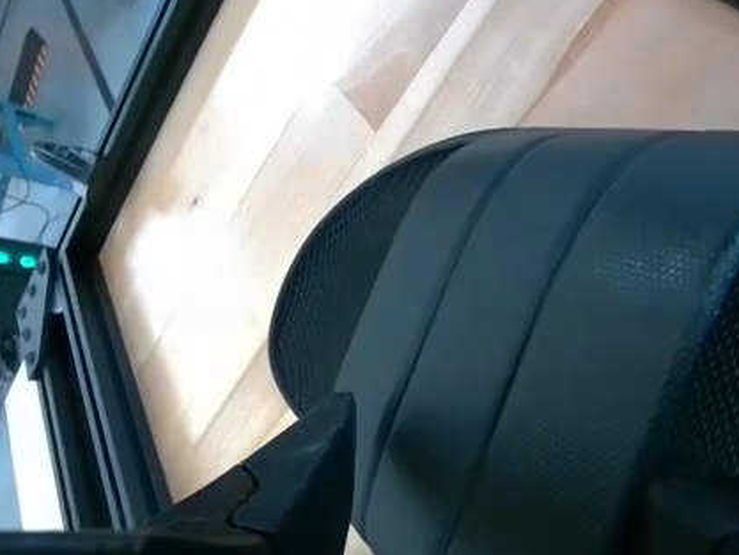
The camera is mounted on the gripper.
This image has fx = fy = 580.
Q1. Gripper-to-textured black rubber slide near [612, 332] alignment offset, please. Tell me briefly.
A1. 2.1 centimeters to the right and 2.7 centimeters up, roughly.

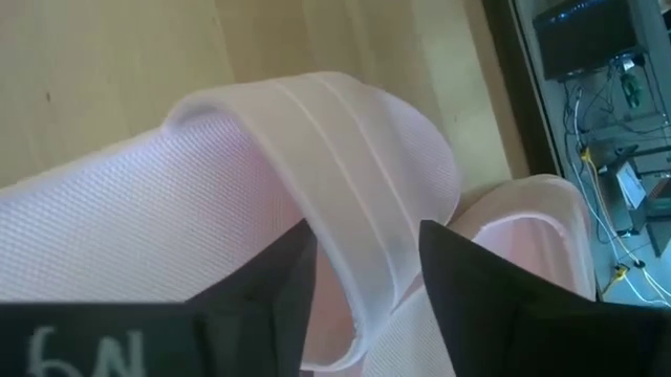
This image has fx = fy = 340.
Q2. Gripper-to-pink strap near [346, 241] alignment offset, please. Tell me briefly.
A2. 0.6 centimeters to the left and 0.1 centimeters up, roughly.

